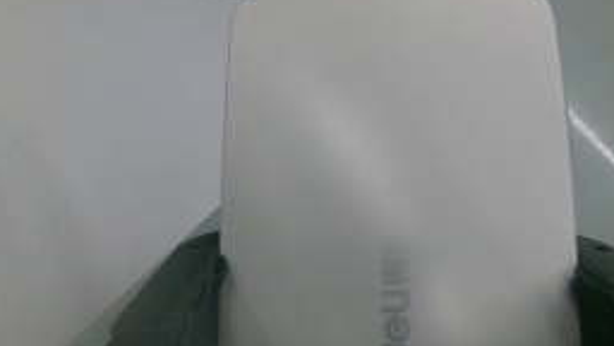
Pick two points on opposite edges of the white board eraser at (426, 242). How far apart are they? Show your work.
Real span ≈ 5.9 cm
Endpoints: (224, 242), (574, 242)
Span in pixels = 574 - 224 = 350 px
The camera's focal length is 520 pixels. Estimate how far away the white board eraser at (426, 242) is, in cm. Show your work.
Distance = focal length × real span / span in pixels = 520 × 5.9 / 350 = 8.8 cm
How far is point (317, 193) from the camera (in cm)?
8.9
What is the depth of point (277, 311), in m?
0.088
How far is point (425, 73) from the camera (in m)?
0.093
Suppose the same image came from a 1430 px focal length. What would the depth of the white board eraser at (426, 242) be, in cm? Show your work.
Distance = focal length × real span / span in pixels = 1430 × 5.9 / 350 = 24.1 cm
